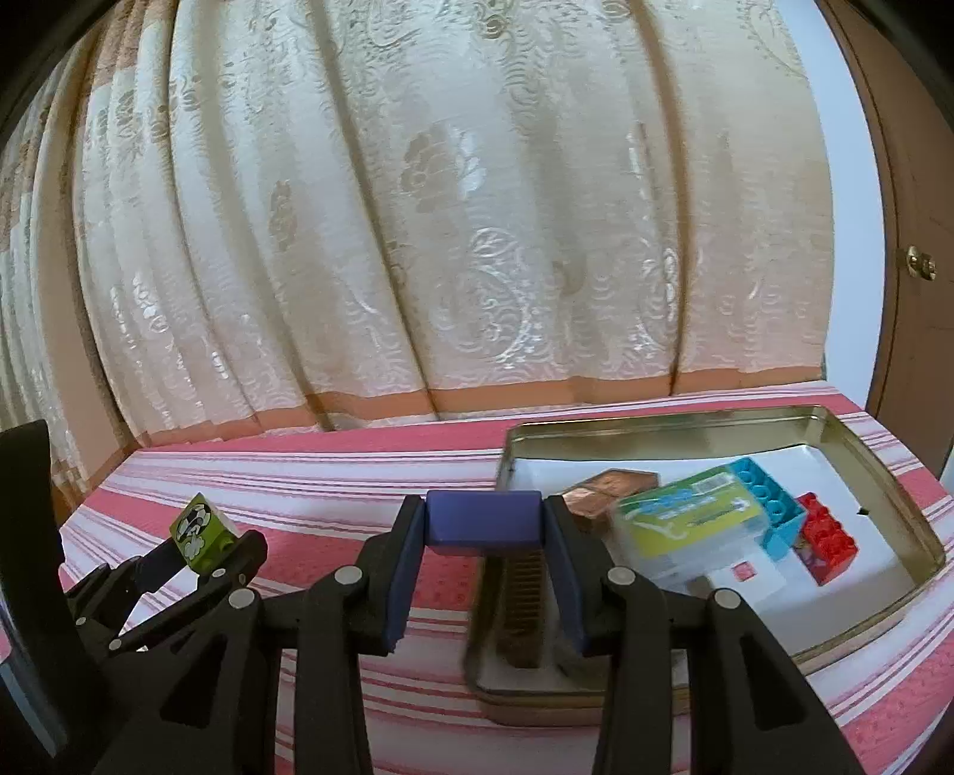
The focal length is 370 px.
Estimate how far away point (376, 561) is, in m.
0.082
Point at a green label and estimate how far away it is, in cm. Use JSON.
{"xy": [684, 512], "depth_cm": 16.0}
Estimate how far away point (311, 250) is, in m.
0.322
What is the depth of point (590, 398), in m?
0.394
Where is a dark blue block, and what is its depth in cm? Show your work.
Position in the image: (462, 517)
Edge pixels: (483, 549), (484, 491)
Span in pixels = √((484 - 483)² + (549 - 491)²) = 58 px
Real span ≈ 1.8 cm
Depth = focal length · real span / span in pixels = 370 · 1.8 / 58 = 11.5 cm
